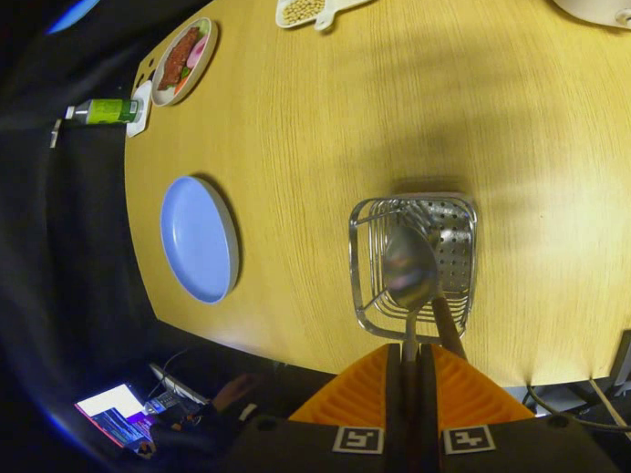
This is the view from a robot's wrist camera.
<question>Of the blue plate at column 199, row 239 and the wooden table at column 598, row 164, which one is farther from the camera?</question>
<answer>blue plate</answer>
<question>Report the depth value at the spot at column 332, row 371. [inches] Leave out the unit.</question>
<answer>14.7</answer>
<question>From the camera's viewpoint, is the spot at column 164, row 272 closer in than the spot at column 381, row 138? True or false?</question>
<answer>False</answer>
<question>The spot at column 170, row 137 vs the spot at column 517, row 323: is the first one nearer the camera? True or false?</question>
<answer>False</answer>
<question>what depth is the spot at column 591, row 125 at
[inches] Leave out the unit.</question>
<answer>5.6</answer>
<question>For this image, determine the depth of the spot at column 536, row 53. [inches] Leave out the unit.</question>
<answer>5.9</answer>
